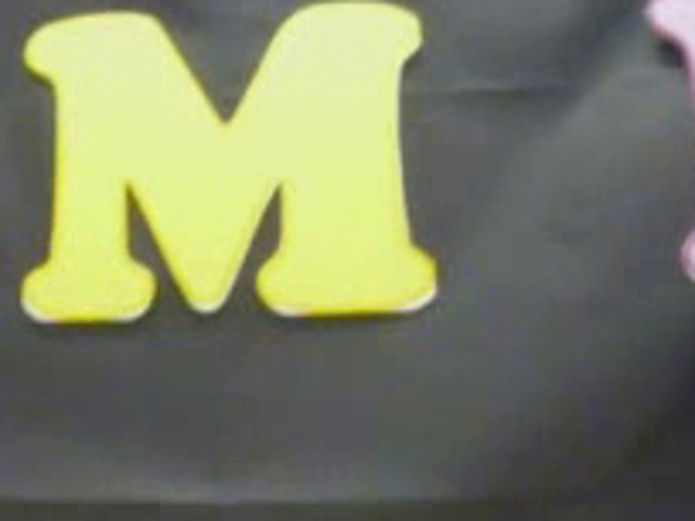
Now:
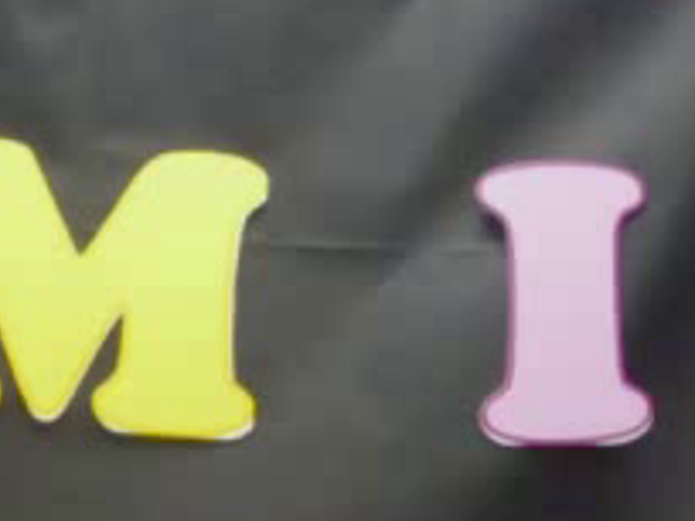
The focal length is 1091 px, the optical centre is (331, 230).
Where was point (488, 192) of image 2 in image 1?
[660, 15]
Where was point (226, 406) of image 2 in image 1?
[405, 274]
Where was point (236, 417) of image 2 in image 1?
[417, 284]
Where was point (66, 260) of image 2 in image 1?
[211, 134]
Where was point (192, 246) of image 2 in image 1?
[347, 104]
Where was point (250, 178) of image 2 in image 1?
[400, 25]
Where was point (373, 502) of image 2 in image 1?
[577, 364]
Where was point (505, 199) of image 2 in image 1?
[680, 20]
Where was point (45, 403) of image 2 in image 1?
[206, 291]
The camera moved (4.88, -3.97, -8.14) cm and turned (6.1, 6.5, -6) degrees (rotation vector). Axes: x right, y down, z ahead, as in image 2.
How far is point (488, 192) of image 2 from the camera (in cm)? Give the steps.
Match in image 1: (660, 15)
Lens distortion: too large to triangulate
Estimated depth ≈ 103.5 cm
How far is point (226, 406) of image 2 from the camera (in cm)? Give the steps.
Match in image 1: (405, 274)
Lens distortion: too large to triangulate
Estimated depth ≈ 99.2 cm
